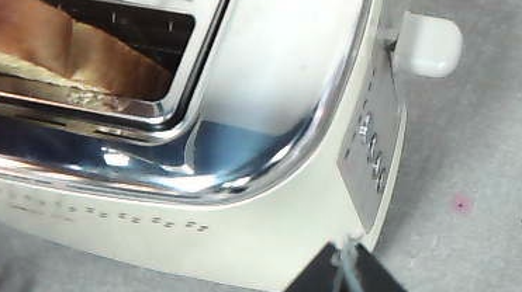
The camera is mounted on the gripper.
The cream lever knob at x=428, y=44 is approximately 28 mm in width.
